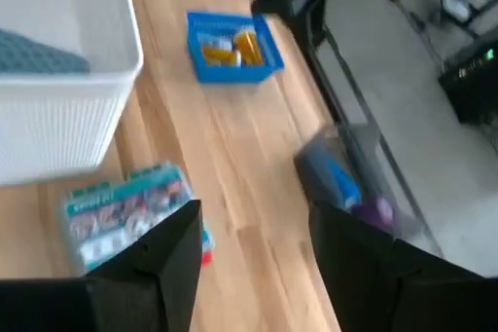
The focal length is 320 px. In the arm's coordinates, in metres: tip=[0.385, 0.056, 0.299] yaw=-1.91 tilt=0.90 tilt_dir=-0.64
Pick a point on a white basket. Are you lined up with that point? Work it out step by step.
White basket: at (36, 137)
Where the gripper would land if lowered vertically: (148, 292)
Offset right in the image ~ -0.126 m
Offset up in the image ~ 0.107 m
Image right, in the arm's axes = (cos(yaw), sin(yaw)) = (cos(-1.91), sin(-1.91)) = (-0.333, -0.943)
Image up, in the arm's axes = (-sin(yaw), cos(yaw)) = (0.943, -0.333)
Move = offset right * image right + offset up * image up = -0.126 * (-0.333, -0.943) + 0.107 * (0.943, -0.333) = (0.143, 0.083) m
Target = tip + move = (0.385, 0.056) + (0.143, 0.083) = (0.528, 0.139) m
Distance to move = sqrt(0.143**2 + 0.083**2) = 0.165 m
Lined up (within 0.02 m)? 0.165 >= 0.02, so no
